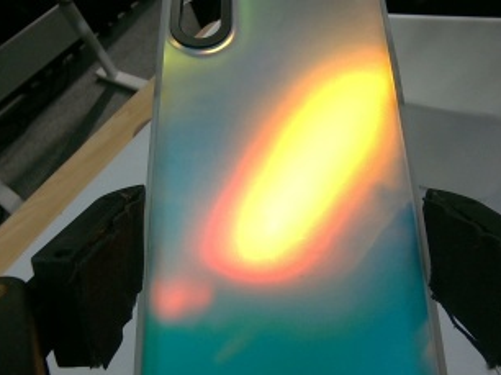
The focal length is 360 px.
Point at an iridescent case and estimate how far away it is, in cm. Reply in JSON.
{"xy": [285, 305], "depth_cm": 8.0}
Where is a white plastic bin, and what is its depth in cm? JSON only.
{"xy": [480, 64], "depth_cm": 27.4}
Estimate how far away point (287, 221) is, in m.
0.08
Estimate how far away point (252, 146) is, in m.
0.09
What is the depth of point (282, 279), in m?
0.08
